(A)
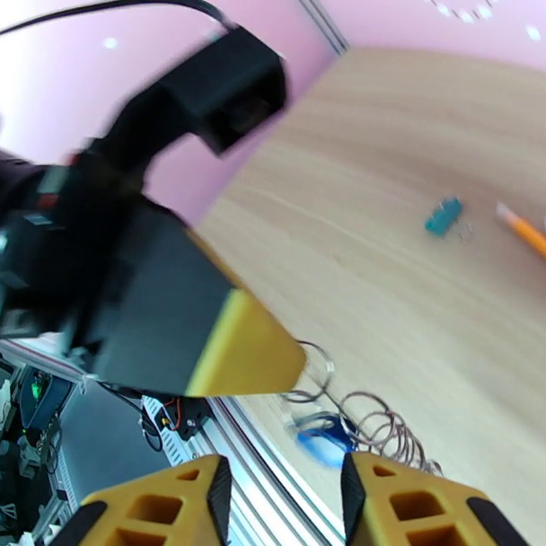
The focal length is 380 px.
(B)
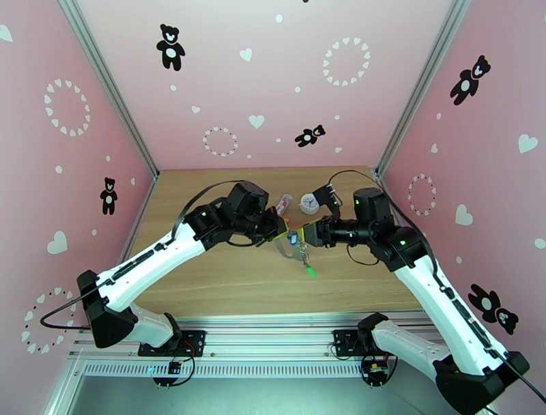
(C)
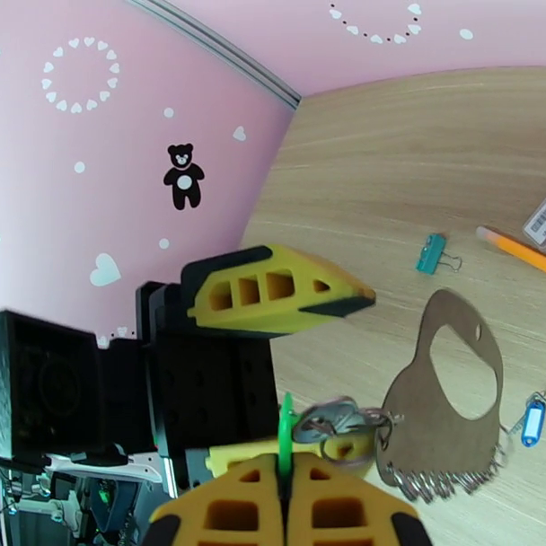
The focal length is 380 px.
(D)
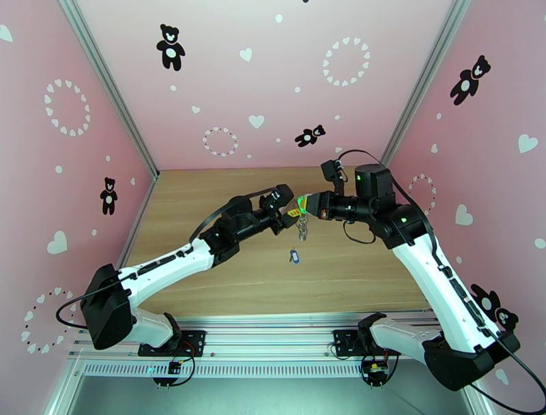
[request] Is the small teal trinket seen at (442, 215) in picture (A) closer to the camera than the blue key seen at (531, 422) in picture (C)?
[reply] No.
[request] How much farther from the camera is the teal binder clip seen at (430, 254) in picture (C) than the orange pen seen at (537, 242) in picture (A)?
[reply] 12.6 cm.
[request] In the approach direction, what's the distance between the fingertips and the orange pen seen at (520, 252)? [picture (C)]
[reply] 28.5 cm.
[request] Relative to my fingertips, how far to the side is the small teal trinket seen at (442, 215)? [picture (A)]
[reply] 19.4 cm to the right.
